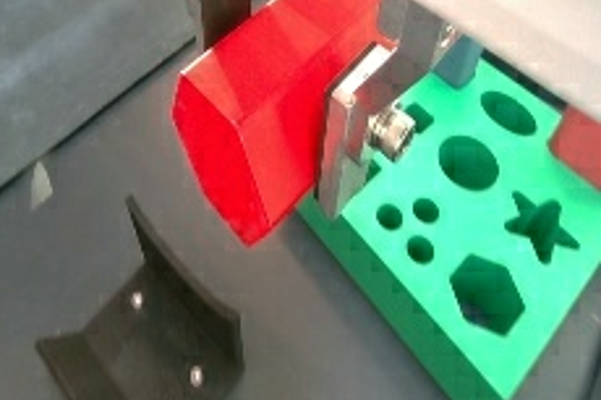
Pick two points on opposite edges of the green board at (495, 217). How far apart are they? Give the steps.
Actual size ≈ 19.1 cm
Opposite edges: (382, 310), (560, 165)
Apparent size = sqrt((560 - 382)^2 + (310 - 165)^2) = 230 px
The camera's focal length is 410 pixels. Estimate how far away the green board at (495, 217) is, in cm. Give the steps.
Distance = focal length * actual size / apparent size = 410 * 19.1 / 230 = 34.0 cm
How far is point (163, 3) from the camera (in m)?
0.521
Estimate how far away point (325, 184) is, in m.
0.126
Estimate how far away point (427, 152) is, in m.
0.373
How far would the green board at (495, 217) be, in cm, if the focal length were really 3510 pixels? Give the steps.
Distance = focal length * actual size / apparent size = 3510 * 19.1 / 230 = 291.5 cm
